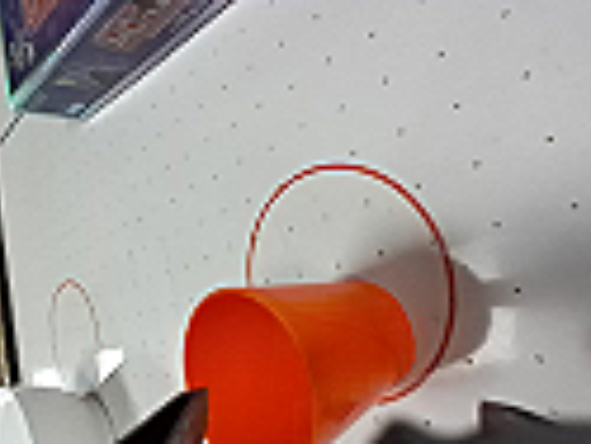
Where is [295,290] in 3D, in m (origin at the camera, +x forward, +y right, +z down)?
(0.157, 0.000, 0.025)

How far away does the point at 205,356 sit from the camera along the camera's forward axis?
17.6 centimetres

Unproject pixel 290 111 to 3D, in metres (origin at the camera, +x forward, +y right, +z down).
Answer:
(0.228, -0.003, -0.059)

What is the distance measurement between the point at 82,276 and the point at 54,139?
5.91 inches

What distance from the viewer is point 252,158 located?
248 mm

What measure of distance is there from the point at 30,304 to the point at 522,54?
1.843 ft

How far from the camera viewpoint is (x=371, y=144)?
0.197 m

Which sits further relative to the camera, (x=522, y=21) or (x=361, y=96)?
(x=361, y=96)

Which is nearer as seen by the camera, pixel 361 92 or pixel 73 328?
pixel 361 92

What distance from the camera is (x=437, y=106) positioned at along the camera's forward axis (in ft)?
0.578

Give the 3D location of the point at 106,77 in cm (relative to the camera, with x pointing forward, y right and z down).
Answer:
(31.2, -14.1, -10.8)

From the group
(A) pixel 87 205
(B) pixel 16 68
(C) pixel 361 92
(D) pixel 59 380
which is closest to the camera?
(C) pixel 361 92

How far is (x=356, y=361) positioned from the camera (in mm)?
148

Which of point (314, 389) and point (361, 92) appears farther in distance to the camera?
point (361, 92)

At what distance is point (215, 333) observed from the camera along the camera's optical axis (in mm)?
175

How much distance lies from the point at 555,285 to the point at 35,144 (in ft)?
1.696

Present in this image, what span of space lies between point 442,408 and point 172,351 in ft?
0.657

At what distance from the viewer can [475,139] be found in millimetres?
167

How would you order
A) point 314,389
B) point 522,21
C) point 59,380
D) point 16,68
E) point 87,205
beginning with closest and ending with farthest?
point 314,389 → point 522,21 → point 16,68 → point 87,205 → point 59,380

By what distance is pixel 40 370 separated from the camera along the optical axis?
50.5 cm

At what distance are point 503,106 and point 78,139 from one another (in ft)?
1.230

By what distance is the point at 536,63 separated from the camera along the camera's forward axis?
0.153m

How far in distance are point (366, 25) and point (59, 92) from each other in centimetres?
24.8
